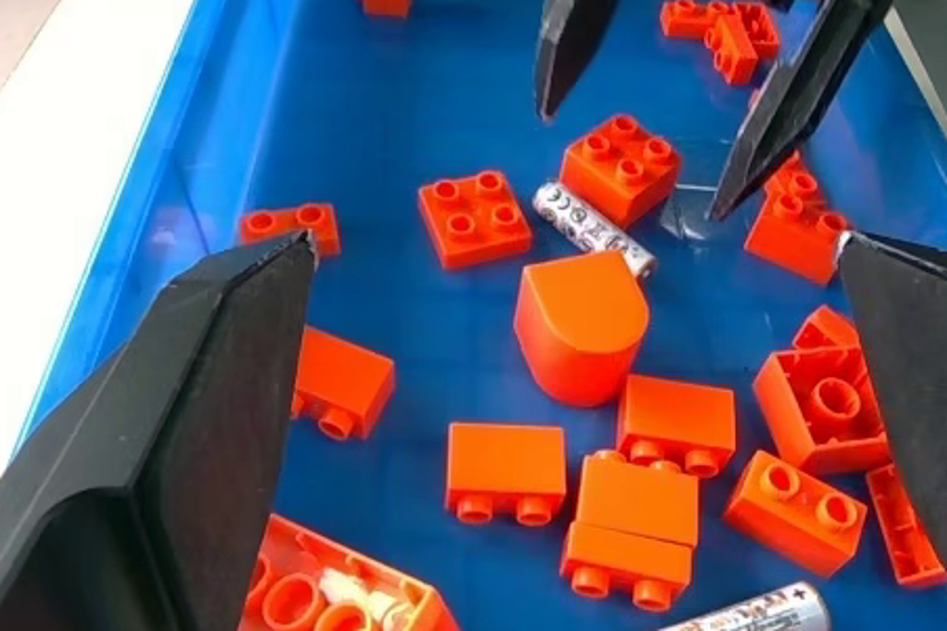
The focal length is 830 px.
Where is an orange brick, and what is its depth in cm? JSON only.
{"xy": [782, 508], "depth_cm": 20.0}
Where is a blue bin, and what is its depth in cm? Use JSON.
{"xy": [296, 99], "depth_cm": 30.5}
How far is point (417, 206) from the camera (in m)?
0.27
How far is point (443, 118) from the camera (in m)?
0.30
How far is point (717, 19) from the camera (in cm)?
34.7
